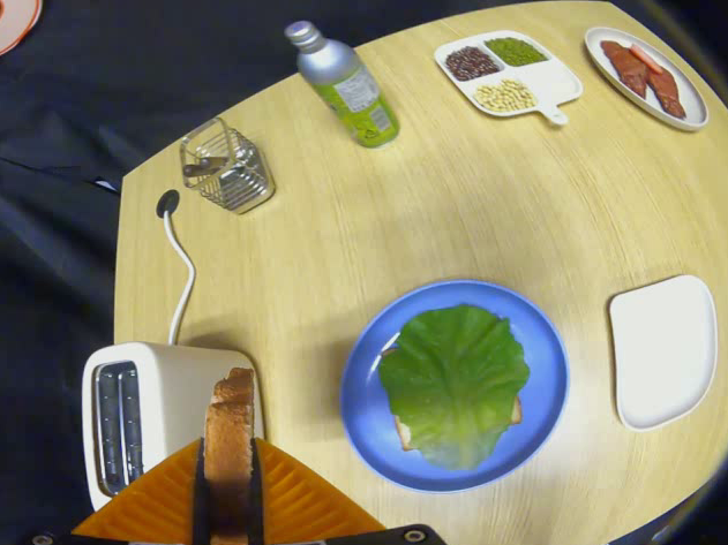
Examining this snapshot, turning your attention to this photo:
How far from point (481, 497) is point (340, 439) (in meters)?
0.166

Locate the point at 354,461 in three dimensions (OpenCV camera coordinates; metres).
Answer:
(0.005, 0.215, 0.341)

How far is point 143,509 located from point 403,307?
0.296m

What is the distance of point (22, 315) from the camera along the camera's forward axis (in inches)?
23.59

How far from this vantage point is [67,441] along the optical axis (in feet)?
1.866

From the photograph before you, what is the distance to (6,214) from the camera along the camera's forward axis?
1.932 feet

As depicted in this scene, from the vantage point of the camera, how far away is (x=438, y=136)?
0.416m

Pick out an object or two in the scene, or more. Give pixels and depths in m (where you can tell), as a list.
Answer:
- white toaster [139,414]: 0.255 m
- white tray [663,352]
- small wire basket [229,167]
- silver bottle [346,86]: 0.327 m
- leafy greens [456,386]: 0.312 m
- blue plate [370,414]: 0.336 m

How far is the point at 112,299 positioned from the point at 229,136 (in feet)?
2.384

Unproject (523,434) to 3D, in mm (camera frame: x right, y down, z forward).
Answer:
(158, 156, 292)

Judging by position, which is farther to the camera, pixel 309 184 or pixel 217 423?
pixel 309 184

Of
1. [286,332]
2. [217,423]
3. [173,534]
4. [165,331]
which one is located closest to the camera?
[173,534]

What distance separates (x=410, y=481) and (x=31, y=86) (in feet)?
3.161

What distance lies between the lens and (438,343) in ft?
1.083

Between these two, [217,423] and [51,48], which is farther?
[51,48]

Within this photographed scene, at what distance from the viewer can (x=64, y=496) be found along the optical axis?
1.601ft

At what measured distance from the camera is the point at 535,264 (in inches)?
13.62

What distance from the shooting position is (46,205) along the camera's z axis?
2.240 ft
